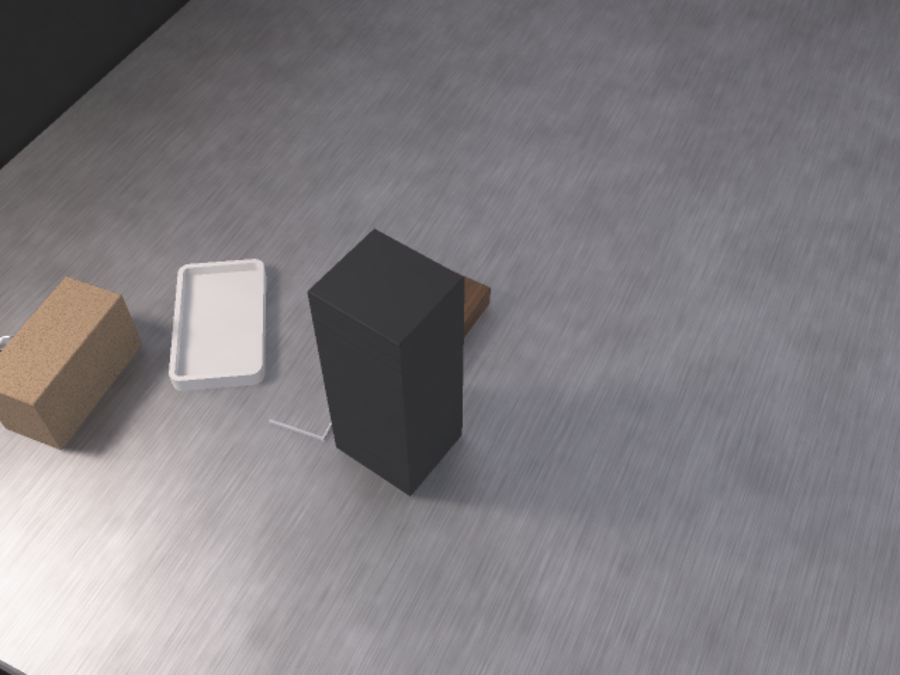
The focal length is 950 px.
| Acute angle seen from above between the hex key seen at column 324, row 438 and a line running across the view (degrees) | 21° |
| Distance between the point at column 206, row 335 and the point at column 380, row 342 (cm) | 28.3 centimeters |
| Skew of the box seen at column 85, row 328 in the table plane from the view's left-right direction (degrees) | 68° |
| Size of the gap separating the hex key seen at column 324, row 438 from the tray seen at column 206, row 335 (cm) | 3.9 centimeters |
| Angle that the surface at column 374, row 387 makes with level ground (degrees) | 90° |
